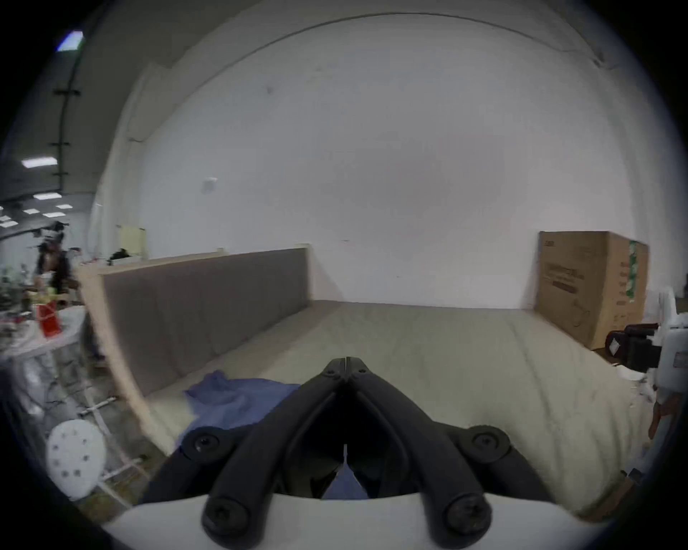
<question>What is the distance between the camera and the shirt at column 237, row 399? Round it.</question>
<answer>It's roughly 39 cm from the lens.</answer>
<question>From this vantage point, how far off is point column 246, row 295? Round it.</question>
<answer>Point column 246, row 295 sits about 78 cm away.</answer>
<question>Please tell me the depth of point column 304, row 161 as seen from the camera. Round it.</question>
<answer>Estimated at 125 cm.</answer>
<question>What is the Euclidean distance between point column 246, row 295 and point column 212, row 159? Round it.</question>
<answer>Looks like 165 cm.</answer>
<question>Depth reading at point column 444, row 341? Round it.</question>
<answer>Roughly 71 cm.</answer>
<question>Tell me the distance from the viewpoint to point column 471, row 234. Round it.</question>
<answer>Close to 103 cm.</answer>
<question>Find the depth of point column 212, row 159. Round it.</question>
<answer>The depth is 150 cm.</answer>
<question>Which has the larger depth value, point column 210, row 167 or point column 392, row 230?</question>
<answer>point column 210, row 167</answer>
